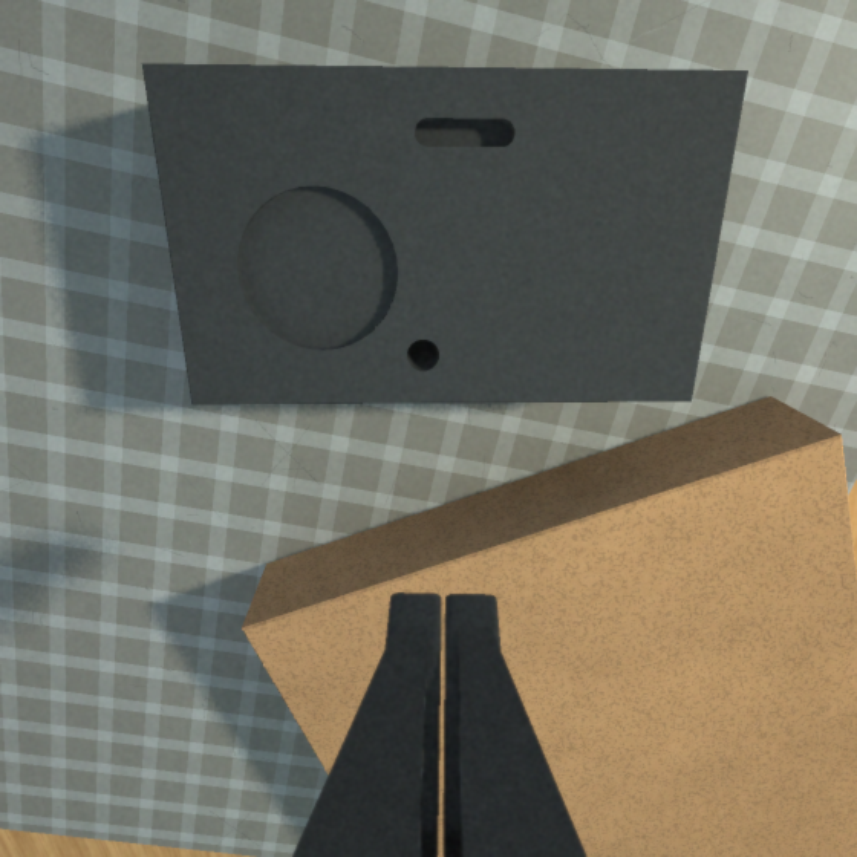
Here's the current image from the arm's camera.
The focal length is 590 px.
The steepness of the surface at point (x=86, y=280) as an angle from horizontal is 0°.
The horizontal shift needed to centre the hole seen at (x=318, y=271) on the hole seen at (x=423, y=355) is 3.4 centimeters.
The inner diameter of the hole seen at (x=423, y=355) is 0.9 centimeters.
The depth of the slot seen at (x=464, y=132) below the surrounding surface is 0.6 centimeters.
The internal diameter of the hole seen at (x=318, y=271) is 4.0 centimeters.
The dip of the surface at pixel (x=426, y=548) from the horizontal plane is 90°.
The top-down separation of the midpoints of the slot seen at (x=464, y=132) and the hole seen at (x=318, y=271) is 4.7 centimeters.
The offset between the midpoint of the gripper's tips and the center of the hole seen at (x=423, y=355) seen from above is 3.6 centimeters.
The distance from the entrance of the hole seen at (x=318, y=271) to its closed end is 0.3 centimeters.
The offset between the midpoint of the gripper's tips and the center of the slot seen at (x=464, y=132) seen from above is 8.8 centimeters.
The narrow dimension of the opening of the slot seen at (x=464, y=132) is 0.6 centimeters.
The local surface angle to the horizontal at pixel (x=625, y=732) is 0°.
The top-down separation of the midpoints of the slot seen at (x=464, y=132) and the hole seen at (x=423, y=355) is 5.3 centimeters.
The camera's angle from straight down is 21°.
